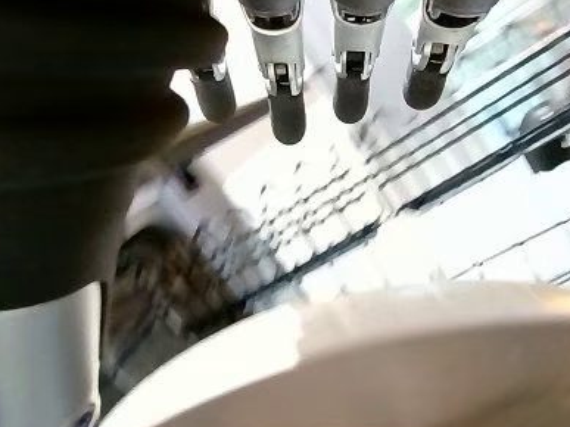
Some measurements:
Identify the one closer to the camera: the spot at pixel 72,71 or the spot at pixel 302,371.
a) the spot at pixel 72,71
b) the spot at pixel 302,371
a) the spot at pixel 72,71
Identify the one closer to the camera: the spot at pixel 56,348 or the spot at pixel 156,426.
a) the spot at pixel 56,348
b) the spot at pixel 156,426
a) the spot at pixel 56,348
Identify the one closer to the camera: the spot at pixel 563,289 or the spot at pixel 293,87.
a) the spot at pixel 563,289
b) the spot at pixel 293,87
a) the spot at pixel 563,289
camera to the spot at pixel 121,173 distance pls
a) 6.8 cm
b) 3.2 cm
a) 6.8 cm
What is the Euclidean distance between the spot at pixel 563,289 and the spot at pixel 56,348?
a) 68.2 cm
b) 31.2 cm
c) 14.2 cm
c) 14.2 cm
